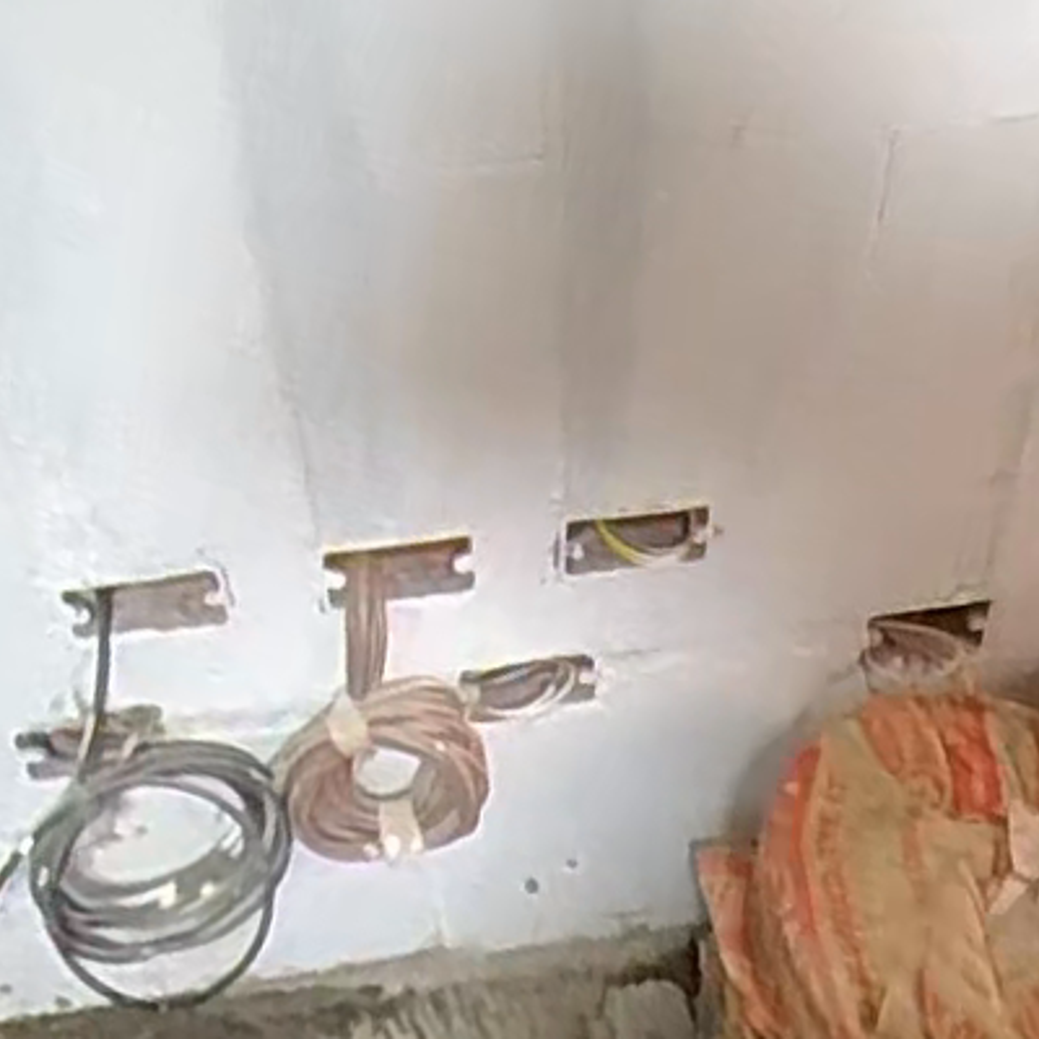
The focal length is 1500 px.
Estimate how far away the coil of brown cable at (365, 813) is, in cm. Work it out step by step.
Opposite edges: (284, 799), (482, 738)
Actual size ~ 14.8 cm
Size in the image = sqrt((482 - 284)**2 + (799 - 738)**2) = 207 px
Distance from the camera = focal length * actual size / size in the image = 1500 * 14.8 / 207 = 107.2 cm
